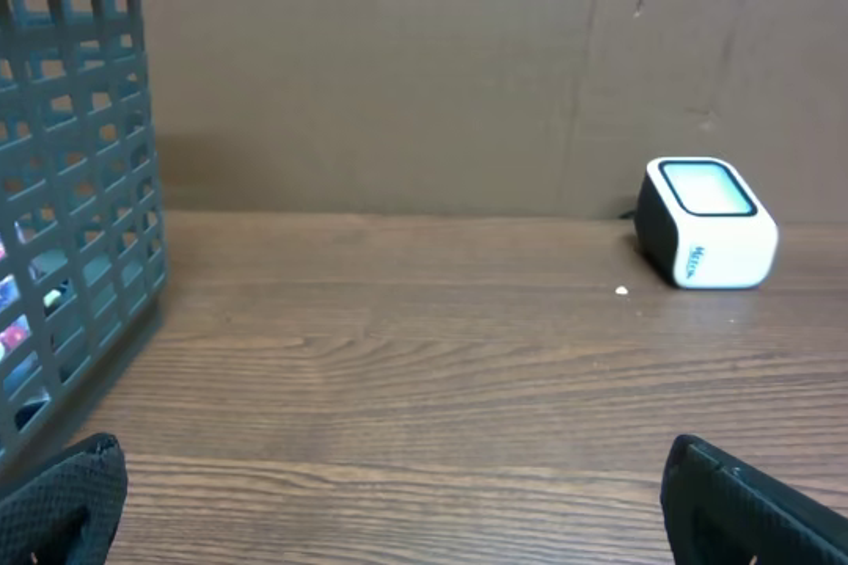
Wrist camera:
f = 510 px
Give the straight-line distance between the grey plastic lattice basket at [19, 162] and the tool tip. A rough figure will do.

23 cm

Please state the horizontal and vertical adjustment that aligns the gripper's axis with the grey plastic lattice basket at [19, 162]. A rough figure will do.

17 cm to the left, 2 cm up

